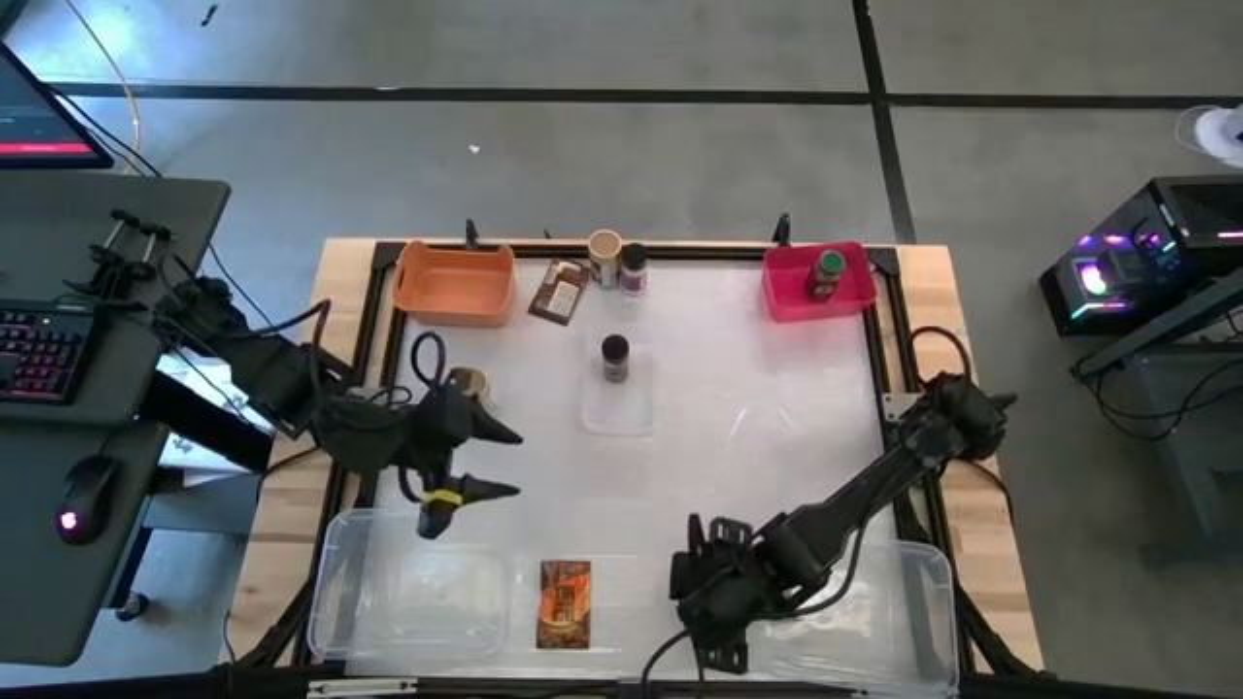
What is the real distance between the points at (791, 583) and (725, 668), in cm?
16.7
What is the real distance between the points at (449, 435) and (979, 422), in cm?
54.5
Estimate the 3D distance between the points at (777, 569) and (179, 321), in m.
0.653
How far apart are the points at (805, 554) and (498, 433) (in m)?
0.346
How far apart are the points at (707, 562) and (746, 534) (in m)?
0.086
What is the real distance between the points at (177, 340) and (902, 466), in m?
0.784
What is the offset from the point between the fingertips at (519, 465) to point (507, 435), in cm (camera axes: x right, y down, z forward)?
-1.4, -3.2, 0.4
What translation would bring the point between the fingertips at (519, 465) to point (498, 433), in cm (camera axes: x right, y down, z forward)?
-2.4, -3.4, 0.3
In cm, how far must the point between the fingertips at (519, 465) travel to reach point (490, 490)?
5.5
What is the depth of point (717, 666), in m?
0.692
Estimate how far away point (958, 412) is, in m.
0.662
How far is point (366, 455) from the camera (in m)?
0.524
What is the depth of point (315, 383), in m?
0.579
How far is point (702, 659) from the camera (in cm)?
70.0
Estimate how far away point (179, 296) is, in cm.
64.4
